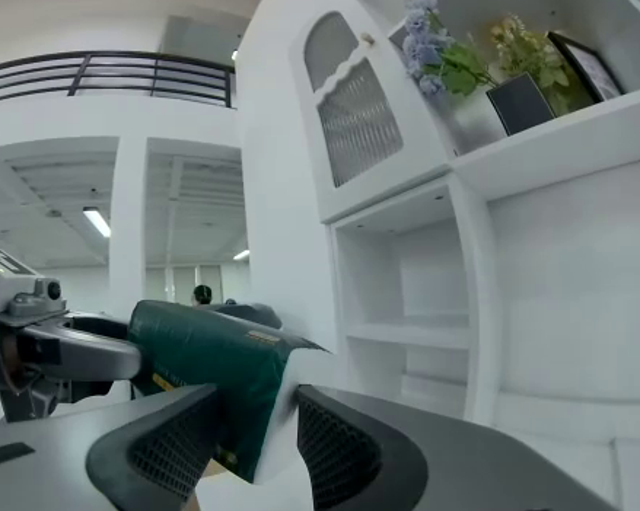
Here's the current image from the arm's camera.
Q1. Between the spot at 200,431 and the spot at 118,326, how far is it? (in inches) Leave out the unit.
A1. 6.4

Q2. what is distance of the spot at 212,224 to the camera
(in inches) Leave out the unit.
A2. 147.9

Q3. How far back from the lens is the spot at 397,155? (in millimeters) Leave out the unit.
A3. 380

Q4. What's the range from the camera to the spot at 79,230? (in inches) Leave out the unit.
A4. 98.6

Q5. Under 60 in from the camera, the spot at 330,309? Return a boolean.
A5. True

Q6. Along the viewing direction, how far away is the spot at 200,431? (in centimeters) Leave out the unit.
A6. 7.5

